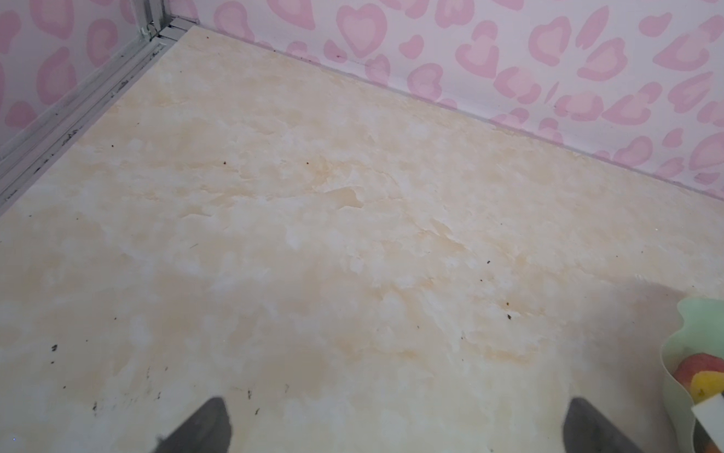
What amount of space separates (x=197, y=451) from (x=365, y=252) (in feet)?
0.965

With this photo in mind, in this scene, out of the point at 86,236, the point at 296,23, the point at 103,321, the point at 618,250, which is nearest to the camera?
the point at 103,321

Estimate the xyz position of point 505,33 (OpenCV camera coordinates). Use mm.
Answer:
(204, -256, 494)

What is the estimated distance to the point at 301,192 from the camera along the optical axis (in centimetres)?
40.3

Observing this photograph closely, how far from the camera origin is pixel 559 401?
1.070 ft

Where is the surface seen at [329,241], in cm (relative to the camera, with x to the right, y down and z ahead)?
(-3.1, 1.4, 37.5)

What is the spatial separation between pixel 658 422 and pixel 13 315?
1.776 feet

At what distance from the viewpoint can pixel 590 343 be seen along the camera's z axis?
0.367m

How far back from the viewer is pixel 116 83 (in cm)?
46.9

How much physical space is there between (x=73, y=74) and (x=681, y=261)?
0.814 metres

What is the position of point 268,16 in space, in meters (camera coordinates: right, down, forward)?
(-0.135, -0.287, 0.540)

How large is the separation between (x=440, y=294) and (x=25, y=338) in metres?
0.321

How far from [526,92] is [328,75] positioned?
307mm

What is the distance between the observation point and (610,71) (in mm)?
503

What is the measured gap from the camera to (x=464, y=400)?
0.312m

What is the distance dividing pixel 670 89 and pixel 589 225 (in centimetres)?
25.0

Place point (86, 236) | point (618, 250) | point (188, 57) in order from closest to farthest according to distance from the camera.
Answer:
1. point (86, 236)
2. point (618, 250)
3. point (188, 57)

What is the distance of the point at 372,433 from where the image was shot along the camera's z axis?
0.937 feet

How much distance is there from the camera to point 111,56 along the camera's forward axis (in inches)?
20.43

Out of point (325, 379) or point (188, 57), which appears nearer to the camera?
point (325, 379)

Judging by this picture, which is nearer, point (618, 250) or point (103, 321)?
point (103, 321)

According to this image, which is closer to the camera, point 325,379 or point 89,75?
point 325,379

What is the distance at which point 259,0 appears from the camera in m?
0.527
